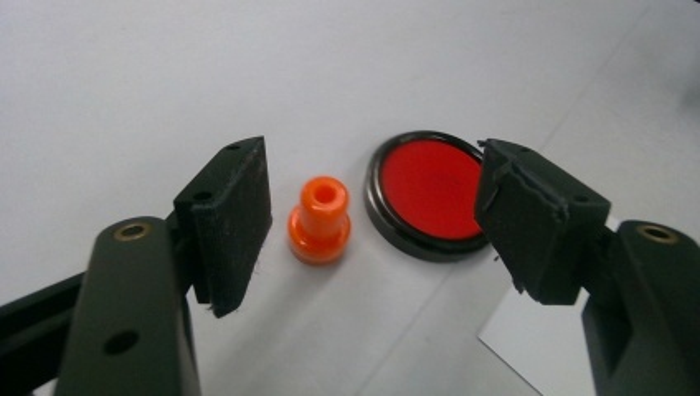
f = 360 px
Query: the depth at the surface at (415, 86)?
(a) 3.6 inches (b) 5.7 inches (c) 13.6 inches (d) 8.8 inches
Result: d
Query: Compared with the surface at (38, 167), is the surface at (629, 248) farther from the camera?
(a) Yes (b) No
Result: b
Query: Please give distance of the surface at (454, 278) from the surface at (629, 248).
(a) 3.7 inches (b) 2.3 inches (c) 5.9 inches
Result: a
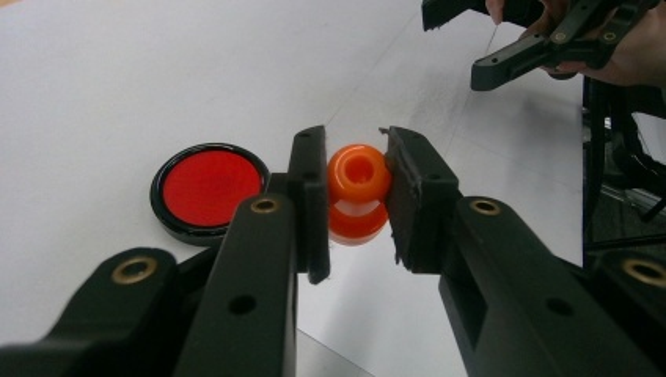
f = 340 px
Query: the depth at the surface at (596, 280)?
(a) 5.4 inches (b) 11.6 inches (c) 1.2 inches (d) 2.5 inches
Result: d
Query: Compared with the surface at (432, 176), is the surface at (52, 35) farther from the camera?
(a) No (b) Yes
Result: b
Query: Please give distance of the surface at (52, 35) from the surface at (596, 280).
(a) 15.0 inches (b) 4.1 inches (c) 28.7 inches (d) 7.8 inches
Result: a
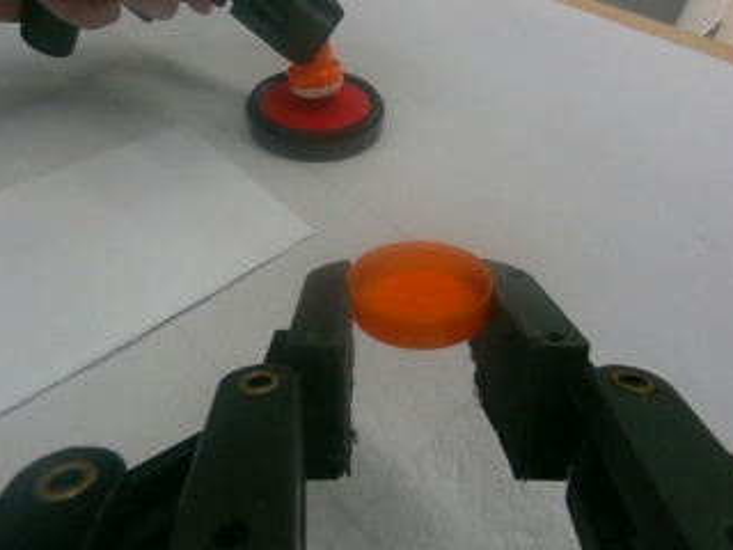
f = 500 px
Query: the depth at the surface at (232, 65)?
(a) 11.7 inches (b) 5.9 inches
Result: a
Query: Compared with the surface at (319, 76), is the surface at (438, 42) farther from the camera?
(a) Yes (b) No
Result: a
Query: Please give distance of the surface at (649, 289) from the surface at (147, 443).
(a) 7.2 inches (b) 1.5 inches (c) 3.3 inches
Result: a
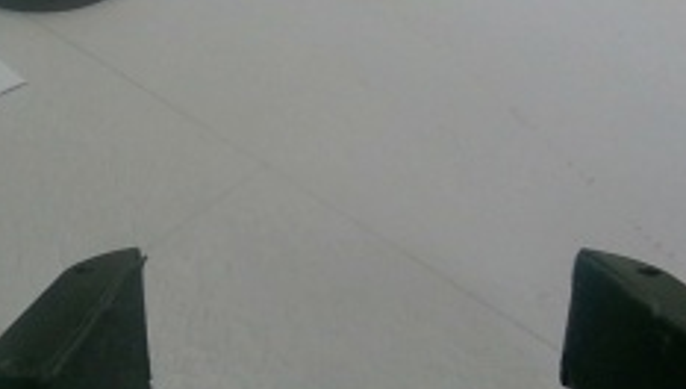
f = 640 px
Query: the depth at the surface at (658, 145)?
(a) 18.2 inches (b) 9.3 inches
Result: b
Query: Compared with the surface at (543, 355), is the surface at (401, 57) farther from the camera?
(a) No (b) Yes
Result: b
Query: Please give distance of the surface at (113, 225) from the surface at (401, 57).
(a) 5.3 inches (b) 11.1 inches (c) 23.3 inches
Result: a
